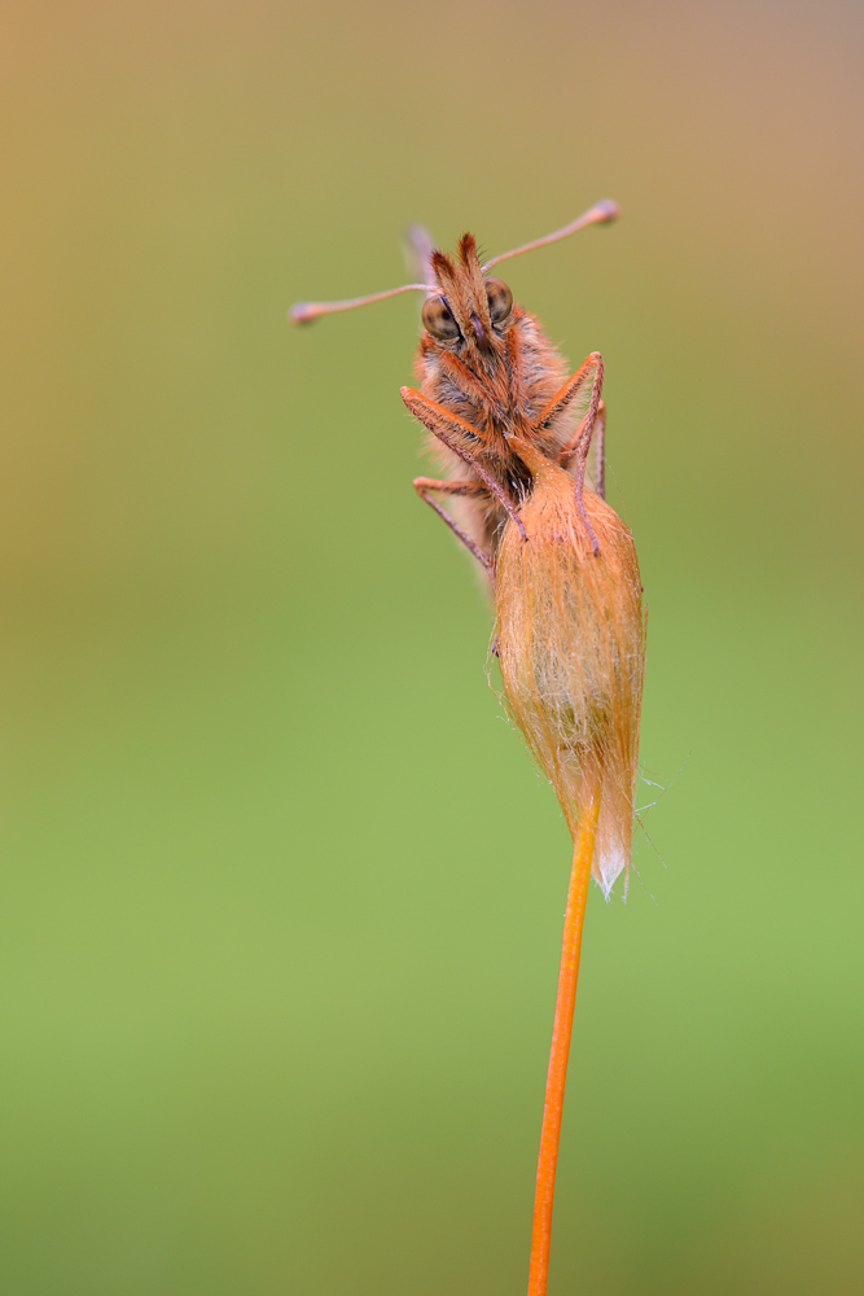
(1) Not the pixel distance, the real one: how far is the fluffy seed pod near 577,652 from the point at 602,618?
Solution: 1 mm.
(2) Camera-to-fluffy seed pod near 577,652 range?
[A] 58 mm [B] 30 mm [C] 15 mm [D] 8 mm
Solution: B
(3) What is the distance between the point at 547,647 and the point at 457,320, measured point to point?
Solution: 12 mm.
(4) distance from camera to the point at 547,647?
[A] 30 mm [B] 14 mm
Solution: A
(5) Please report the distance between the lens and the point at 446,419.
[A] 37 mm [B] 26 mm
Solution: A
